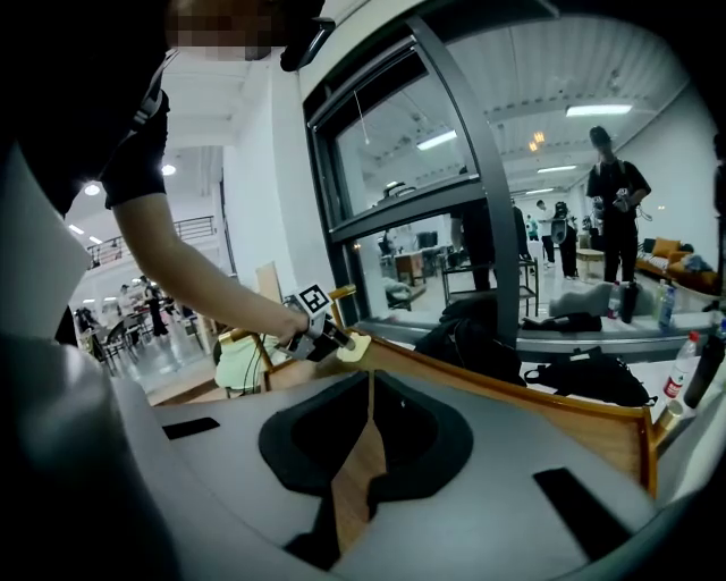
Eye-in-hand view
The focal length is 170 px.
<question>Can you tell how much farther the camera is from the spot at pixel x=320, y=159 than from the spot at pixel x=448, y=194? (Unit: inches)</question>
<answer>roughly 14.6 inches</answer>
<question>Say how much deeper the spot at pixel x=356, y=275 sits than the spot at pixel x=353, y=198. (Unit: inches)</question>
<answer>roughly 6.8 inches</answer>
<question>What's the 3D distance the spot at pixel x=344, y=162 to the spot at pixel x=216, y=236? (Unit: inches)</question>
<answer>roughly 242.0 inches</answer>
<question>how far apart the spot at pixel x=356, y=275 and the spot at pixel x=448, y=194
(Unit: inches)</question>
<answer>roughly 31.5 inches</answer>
<question>Is the spot at pixel x=368, y=240 in excess of 20 inches from the lens?</question>
<answer>yes</answer>
